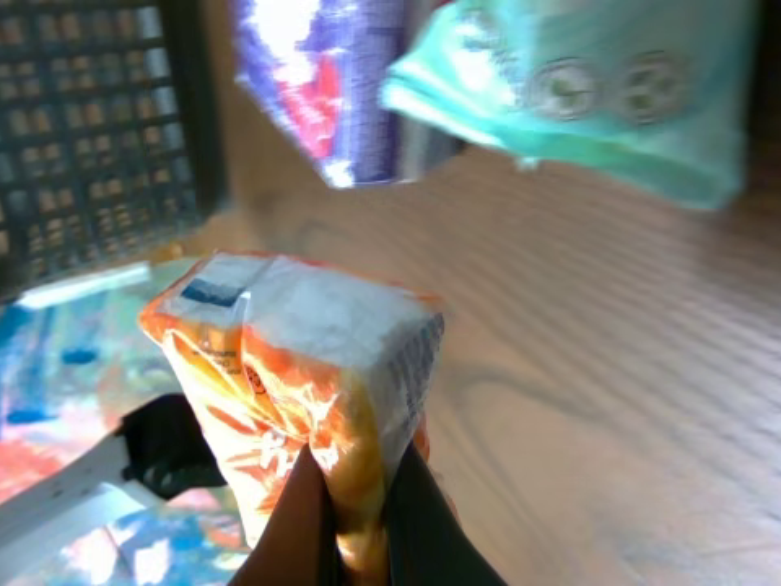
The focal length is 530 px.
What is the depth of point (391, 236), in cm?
27.4
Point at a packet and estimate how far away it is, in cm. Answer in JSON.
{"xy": [298, 342], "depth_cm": 8.4}
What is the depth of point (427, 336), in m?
0.088
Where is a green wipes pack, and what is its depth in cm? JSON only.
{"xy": [599, 83], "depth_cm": 10.2}
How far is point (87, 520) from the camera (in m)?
0.463
